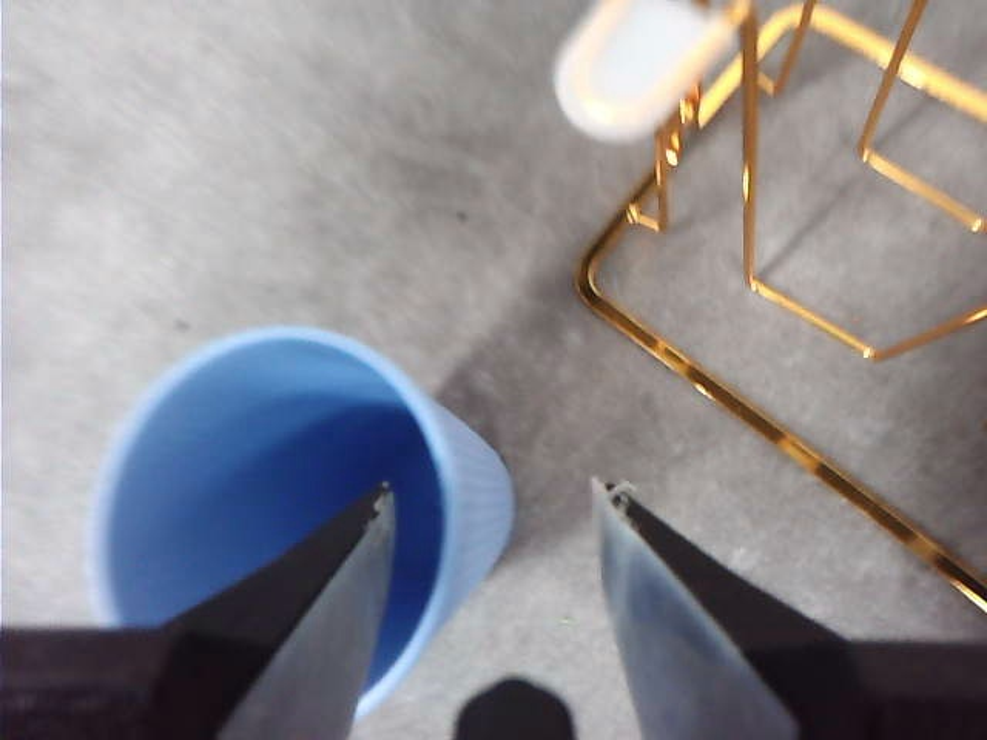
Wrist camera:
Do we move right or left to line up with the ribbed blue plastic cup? Easy: left.
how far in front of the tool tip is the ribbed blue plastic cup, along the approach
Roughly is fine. 5 centimetres.
